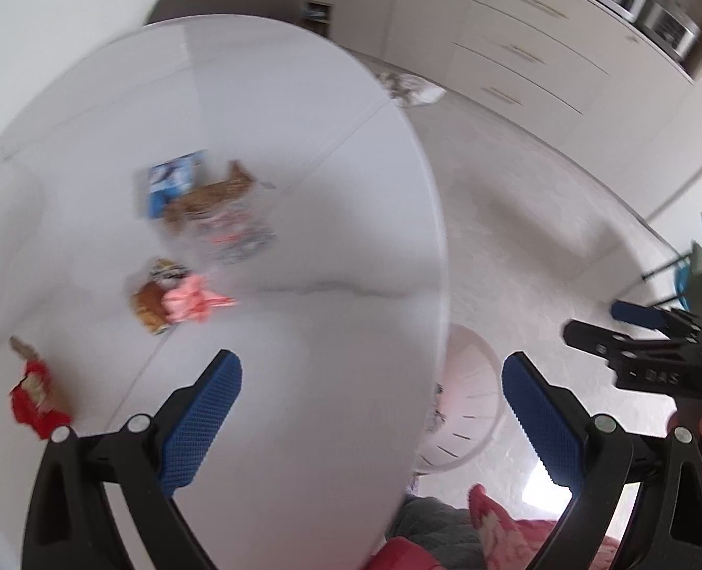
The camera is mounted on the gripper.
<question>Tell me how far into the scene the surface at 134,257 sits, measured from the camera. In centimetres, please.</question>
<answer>Approx. 27.5 centimetres.</answer>
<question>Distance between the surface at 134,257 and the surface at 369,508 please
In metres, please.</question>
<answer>Approx. 0.315 metres.</answer>
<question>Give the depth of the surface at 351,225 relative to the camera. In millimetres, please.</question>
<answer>Approx. 308 millimetres.</answer>
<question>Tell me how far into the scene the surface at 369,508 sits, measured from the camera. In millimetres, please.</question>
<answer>Approx. 212 millimetres.</answer>
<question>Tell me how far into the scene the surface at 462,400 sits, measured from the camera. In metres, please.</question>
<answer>Approx. 0.580 metres.</answer>
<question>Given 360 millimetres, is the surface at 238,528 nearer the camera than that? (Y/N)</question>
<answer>Y.</answer>
